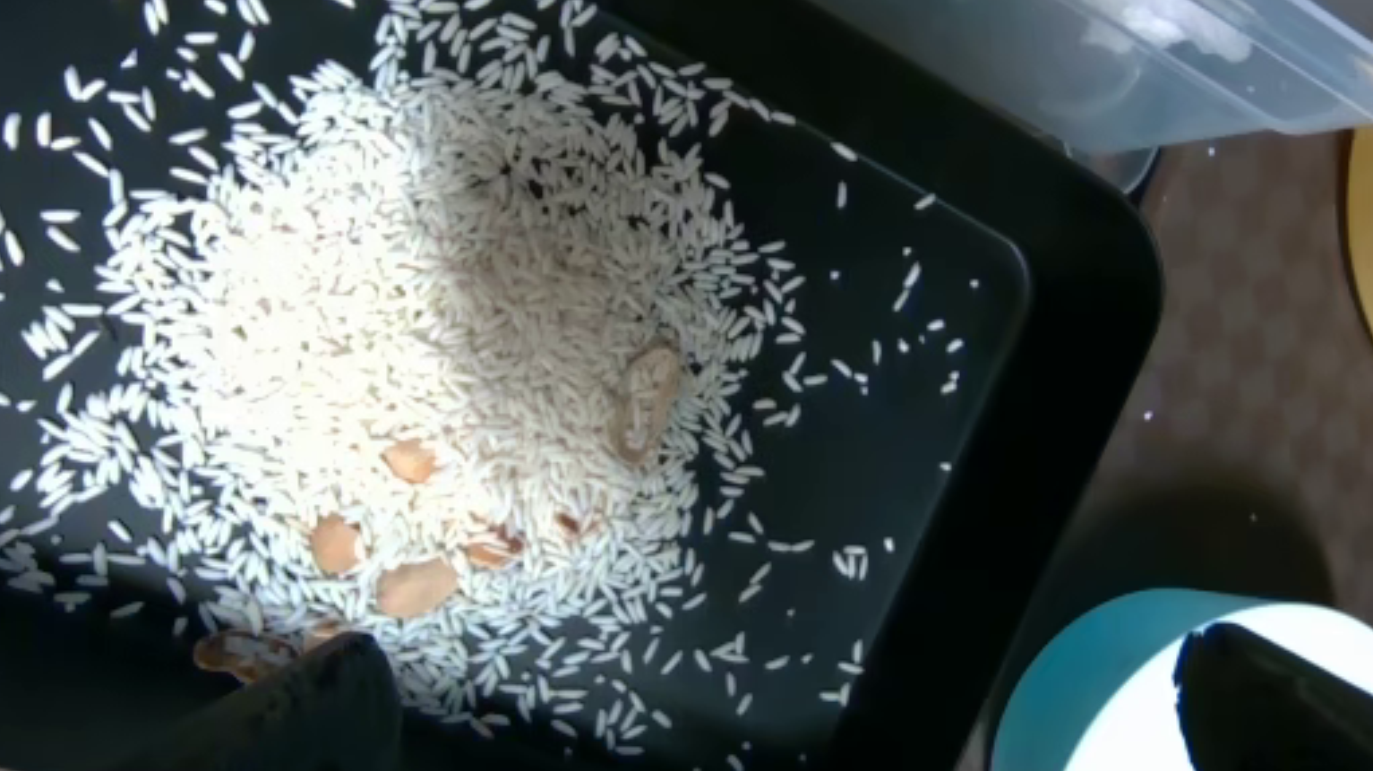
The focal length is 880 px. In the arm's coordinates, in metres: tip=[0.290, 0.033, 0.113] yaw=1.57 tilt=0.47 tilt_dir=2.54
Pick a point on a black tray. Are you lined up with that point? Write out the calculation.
Black tray: at (1076, 283)
Going straight down, the gripper lands at: (637, 472)
Error right in the picture ≈ 0.108 m
Error up in the picture ≈ 0.047 m
Picture right, in the arm's axes = (cos(yaw), sin(yaw)) = (cos(1.57), sin(1.57)) = (0.001, 1.000)
Picture up, in the arm's axes = (-sin(yaw), cos(yaw)) = (-1.000, 0.001)
Move = error right × picture right + error up × picture up = 0.108 × (0.001, 1.000) + 0.047 × (-1.000, 0.001) = (-0.047, 0.108) m
New position = tip + move = (0.290, 0.033) + (-0.047, 0.108) = (0.243, 0.141) m
Length of the move = √((-0.047)² + 0.108²) = 0.118 m
Lined up (within 0.02 m)? 0.118 ≥ 0.02, so no
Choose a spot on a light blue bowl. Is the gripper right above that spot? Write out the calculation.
Light blue bowl: at (1057, 742)
Going straight down, the gripper lands at: (637, 472)
Error right in the picture ≈ 0.101 m
Error up in the picture ≈ -0.068 m
Picture right, in the arm's axes = (cos(yaw), sin(yaw)) = (cos(1.57), sin(1.57)) = (0.001, 1.000)
Picture up, in the arm's axes = (-sin(yaw), cos(yaw)) = (-1.000, 0.001)
Move = error right × picture right + error up × picture up = 0.101 × (0.001, 1.000) + (-0.068) × (-1.000, 0.001) = (0.068, 0.101) m
New position = tip + move = (0.290, 0.033) + (0.068, 0.101) = (0.358, 0.134) m
Length of the move = √(0.068² + 0.101²) = 0.122 m
Lined up (within 0.02 m)? 0.122 ≥ 0.02, so no
